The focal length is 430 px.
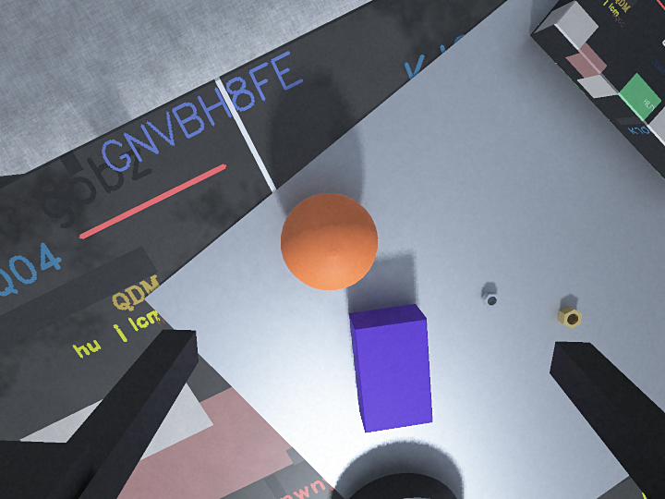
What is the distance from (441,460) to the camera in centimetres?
33.2

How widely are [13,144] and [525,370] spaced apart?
4.139 ft

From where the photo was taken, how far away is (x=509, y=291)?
304 millimetres

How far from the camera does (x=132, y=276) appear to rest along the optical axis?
0.277 metres

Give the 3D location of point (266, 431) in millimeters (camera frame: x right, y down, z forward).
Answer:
(-47, 131, 312)

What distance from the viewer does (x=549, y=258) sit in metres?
0.301

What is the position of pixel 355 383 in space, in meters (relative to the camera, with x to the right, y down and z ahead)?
(0.016, 0.096, 0.309)

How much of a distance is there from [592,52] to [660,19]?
4.2 cm

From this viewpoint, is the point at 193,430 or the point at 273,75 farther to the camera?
the point at 193,430

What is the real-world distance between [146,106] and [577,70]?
1.067 m

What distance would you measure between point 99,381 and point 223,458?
0.103 meters

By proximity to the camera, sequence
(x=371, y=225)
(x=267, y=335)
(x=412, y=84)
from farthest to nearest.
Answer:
(x=267, y=335) > (x=412, y=84) > (x=371, y=225)

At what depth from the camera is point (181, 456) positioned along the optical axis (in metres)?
0.311

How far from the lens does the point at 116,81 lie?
1.074 m

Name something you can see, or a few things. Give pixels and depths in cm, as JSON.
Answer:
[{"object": "box", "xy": [392, 367], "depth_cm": 27.9}, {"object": "ball", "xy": [329, 241], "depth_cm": 22.5}, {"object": "nut", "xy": [492, 302], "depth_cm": 30.2}]

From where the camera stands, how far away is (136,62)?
1068 mm

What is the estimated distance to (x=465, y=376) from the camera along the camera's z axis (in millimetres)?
316

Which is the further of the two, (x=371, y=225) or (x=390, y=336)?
(x=390, y=336)
